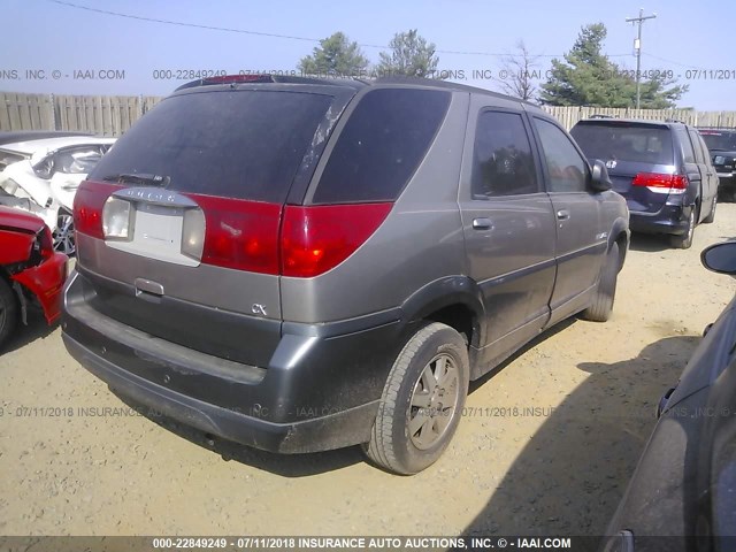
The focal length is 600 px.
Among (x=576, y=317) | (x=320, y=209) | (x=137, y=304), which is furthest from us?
(x=576, y=317)

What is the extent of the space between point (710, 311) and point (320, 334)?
5.02 metres

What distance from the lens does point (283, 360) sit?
2.30 meters

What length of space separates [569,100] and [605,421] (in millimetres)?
40575

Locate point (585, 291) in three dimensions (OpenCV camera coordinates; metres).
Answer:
(1.70, 0.12, 4.72)

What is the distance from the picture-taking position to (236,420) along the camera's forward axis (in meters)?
2.40

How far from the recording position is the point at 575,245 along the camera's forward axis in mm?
4246

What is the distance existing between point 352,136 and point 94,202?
51.2 inches

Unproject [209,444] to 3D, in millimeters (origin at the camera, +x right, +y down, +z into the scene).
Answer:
(-828, 883, 3166)

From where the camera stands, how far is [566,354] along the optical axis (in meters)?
4.65

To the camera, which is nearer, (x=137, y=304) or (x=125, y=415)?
(x=137, y=304)

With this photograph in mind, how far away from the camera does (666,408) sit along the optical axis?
1.88 metres

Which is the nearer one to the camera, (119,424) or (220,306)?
(220,306)

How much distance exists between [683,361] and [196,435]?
355 centimetres

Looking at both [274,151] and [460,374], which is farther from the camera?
[460,374]

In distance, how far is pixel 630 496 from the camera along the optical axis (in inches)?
59.6

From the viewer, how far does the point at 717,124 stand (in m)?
26.6

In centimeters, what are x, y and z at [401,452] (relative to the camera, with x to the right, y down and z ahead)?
(16, 82, 281)

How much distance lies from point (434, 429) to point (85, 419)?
6.61 ft

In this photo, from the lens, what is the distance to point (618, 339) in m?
5.02

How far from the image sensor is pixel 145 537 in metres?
2.56

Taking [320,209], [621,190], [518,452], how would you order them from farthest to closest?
1. [621,190]
2. [518,452]
3. [320,209]

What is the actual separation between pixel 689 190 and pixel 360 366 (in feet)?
24.4
